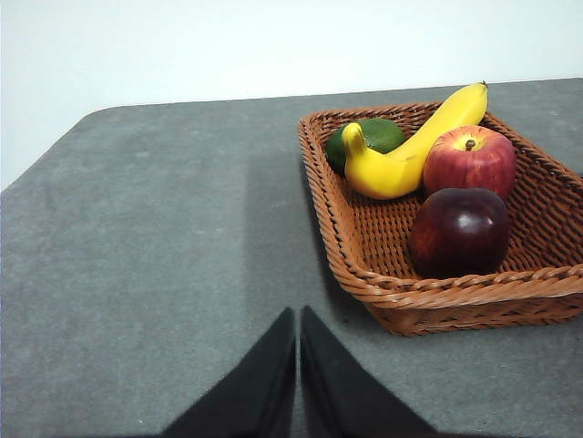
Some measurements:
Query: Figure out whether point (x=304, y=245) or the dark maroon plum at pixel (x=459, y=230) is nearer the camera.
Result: the dark maroon plum at pixel (x=459, y=230)
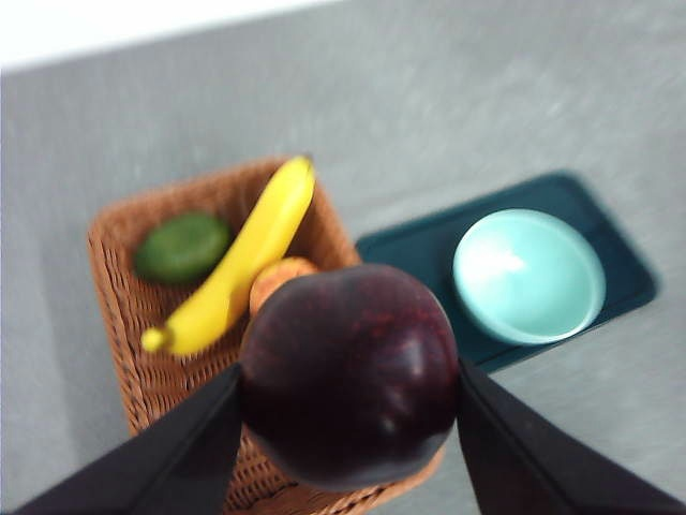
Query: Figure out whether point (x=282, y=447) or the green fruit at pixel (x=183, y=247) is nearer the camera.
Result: point (x=282, y=447)
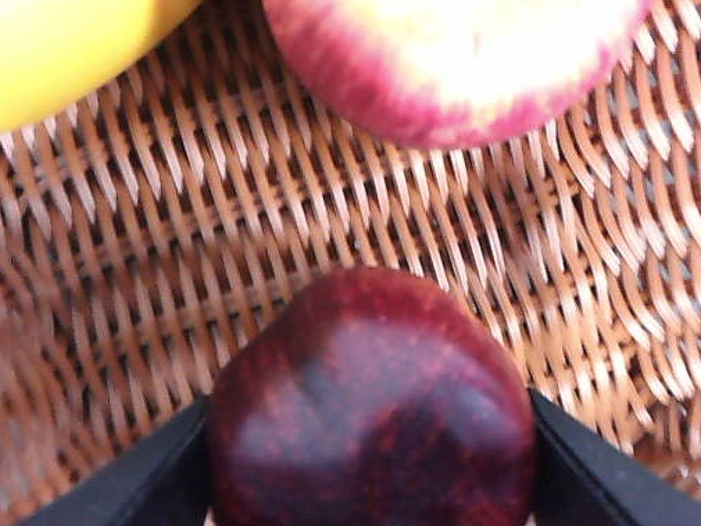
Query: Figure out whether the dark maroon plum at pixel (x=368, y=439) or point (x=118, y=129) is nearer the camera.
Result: the dark maroon plum at pixel (x=368, y=439)
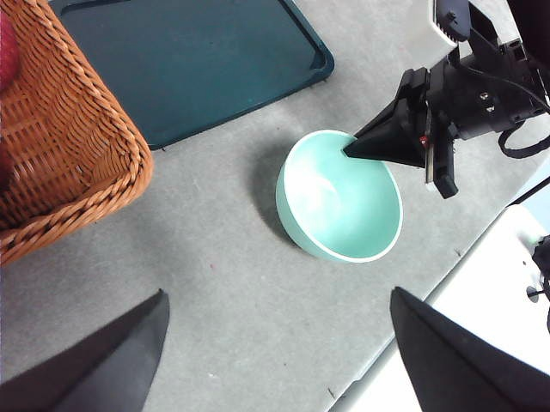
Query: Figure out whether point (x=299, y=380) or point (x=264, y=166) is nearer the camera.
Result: point (x=299, y=380)
